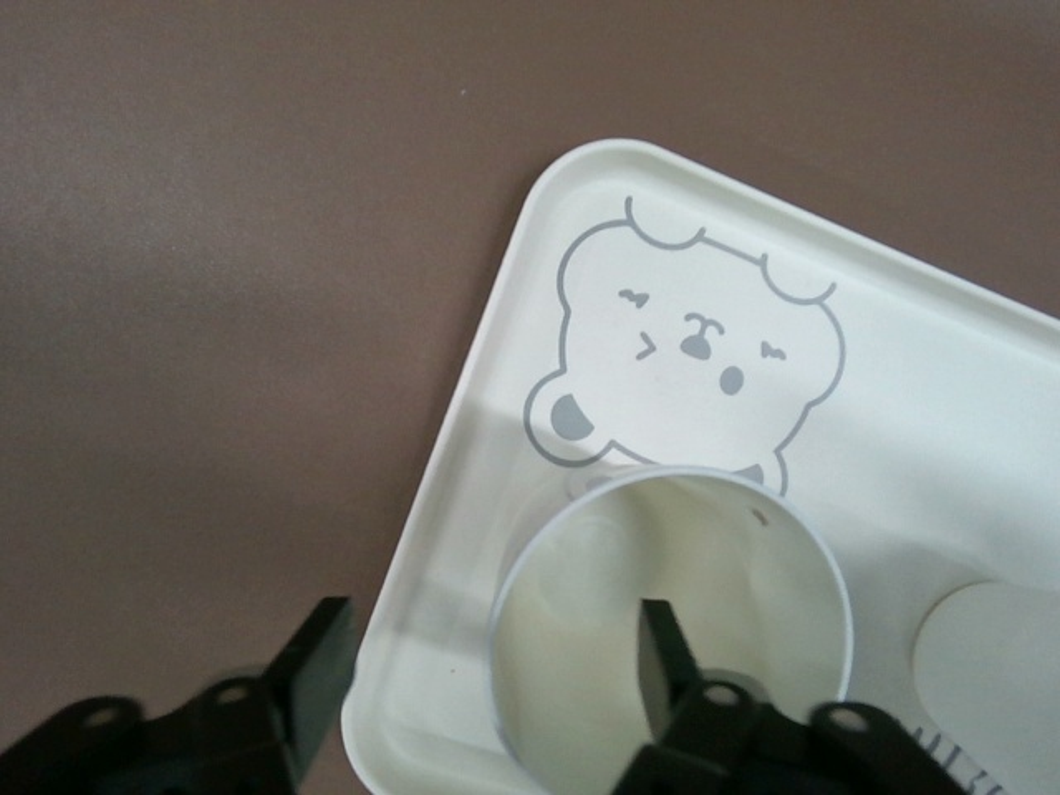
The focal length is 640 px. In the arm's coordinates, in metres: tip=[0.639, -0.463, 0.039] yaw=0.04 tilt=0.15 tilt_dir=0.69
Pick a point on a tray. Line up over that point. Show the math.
Tray: pixel (870, 385)
Spot straight below the gripper: (495, 647)
Gap right in the picture ≈ 0.133 m
Gap up in the picture ≈ 0.066 m
Picture right, in the arm's axes = (cos(yaw), sin(yaw)) = (cos(0.04), sin(0.04)) = (0.999, 0.040)
Picture up, in the arm's axes = (-sin(yaw), cos(yaw)) = (-0.040, 0.999)
Move = gap right · picture right + gap up · picture up = 0.133 · (0.999, 0.040) + 0.066 · (-0.040, 0.999) = (0.130, 0.071) m
Target = tip + move = (0.639, -0.463) + (0.130, 0.071) = (0.769, -0.392) m
Length of the move = √(0.130² + 0.071²) = 0.148 m
Lined up already (within 0.02 m)? 0.148 ≥ 0.02, so no
